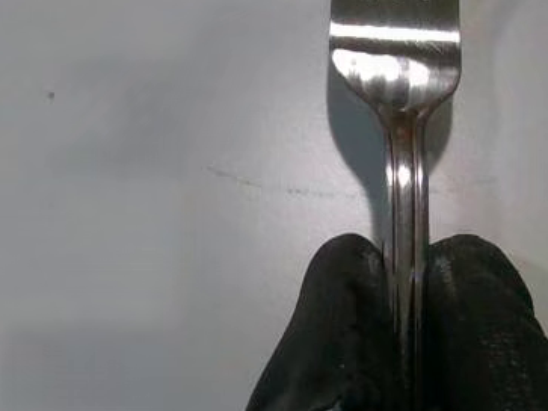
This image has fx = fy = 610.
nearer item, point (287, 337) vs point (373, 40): Point (287, 337)
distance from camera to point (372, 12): 11.3 centimetres
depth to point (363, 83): 11.1 centimetres
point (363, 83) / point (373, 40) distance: 0.9 centimetres
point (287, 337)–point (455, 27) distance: 6.7 centimetres
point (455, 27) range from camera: 11.1 centimetres
